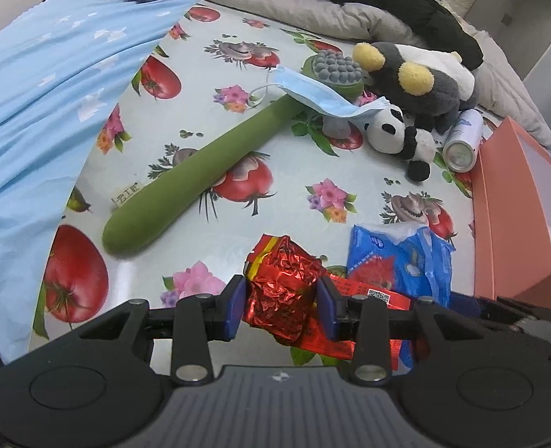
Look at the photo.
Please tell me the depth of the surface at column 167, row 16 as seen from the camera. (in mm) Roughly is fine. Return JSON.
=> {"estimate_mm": 445}
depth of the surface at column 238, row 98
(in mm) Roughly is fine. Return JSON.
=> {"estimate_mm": 372}
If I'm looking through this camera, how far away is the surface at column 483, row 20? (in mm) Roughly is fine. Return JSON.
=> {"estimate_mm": 1393}
